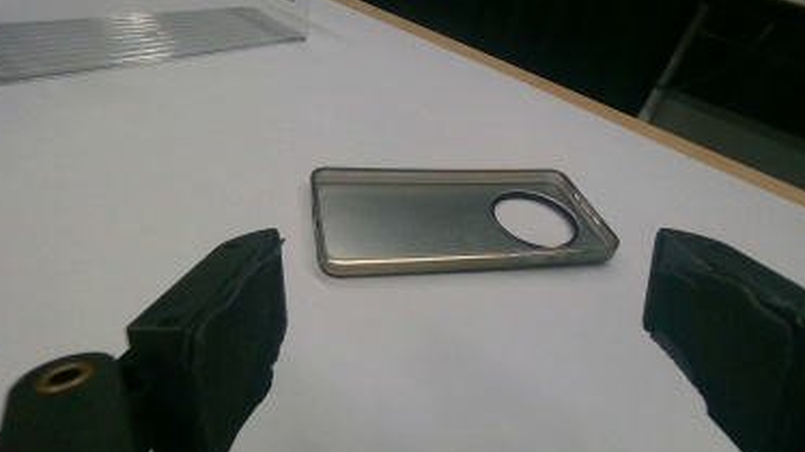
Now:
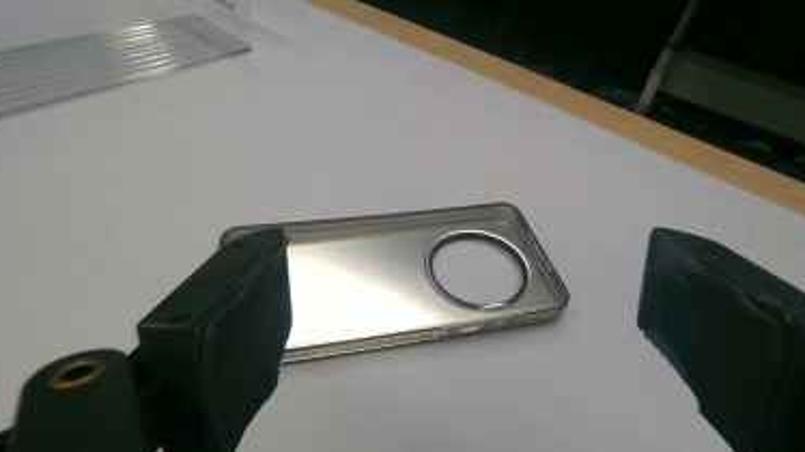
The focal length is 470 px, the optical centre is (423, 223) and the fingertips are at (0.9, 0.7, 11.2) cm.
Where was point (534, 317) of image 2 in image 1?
[589, 255]
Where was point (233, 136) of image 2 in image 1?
[298, 105]
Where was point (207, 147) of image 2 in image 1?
[276, 111]
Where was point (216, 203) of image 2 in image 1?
[284, 159]
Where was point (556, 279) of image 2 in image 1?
[605, 229]
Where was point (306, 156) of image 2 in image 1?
[368, 124]
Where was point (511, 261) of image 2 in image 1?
[561, 217]
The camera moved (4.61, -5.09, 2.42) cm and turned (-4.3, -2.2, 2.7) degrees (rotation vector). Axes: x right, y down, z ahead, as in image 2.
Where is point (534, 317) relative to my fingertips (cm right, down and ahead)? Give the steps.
Match in image 1: (589, 255)
Lens distortion: small
Corrected for the turn = (589, 255) rotated by (4.3, 2.2, -2.7) degrees = (610, 212)
Disparity in y = 212 - 317 = -105 px
Pixels from centre = 212 - 223 = -11 px
Depth = (focal length × move down - pixels from centre × move ahead) / disparity = (470 × (-5.09) - (-11) × 2.42) / (-105) = (-2392.3 - (-26.62)) / (-105) = -2365.68 / (-105) = 22.5 cm
Right of the camera = (x - centre x) × depth / focal length = (534 - 423) × 22.5 / 470 = 5.3 cm
Down from the camera = (y - centre y) × depth / focal length = (317 - 223) × 22.5 / 470 = 4.5 cm
From the fingertips = (right, down, depth) - fingertips = (5.3, 4.5, 22.5) - (0.9, 0.7, 11.2) = (4.4, 3.8, 11.3) cm
Between the fingers? no
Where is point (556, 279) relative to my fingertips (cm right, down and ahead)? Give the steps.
Match in image 1: (605, 229)
Lens distortion: small
Corrected for the turn = (605, 229) rotated by (4.3, 2.2, -2.7) degrees = (626, 184)
Disparity in y = 184 - 279 = -95 px
Pixels from centre = 184 - 223 = -39 px
Depth = (focal length × move down - pixels from centre × move ahead) / disparity = (470 × (-5.09) - (-39) × 2.42) / (-95) = (-2392.3 - (-94.38)) / (-95) = -2297.92 / (-95) = 24.2 cm
Right of the camera = (x - centre x) × depth / focal length = (556 - 423) × 24.2 / 470 = 6.8 cm
Down from the camera = (y - centre y) × depth / focal length = (279 - 223) × 24.2 / 470 = 2.9 cm
From the fingertips = (right, down, depth) - fingertips = (6.8, 2.9, 24.2) - (0.9, 0.7, 11.2) = (5.9, 2.2, 13.0) cm
Between the fingers? no
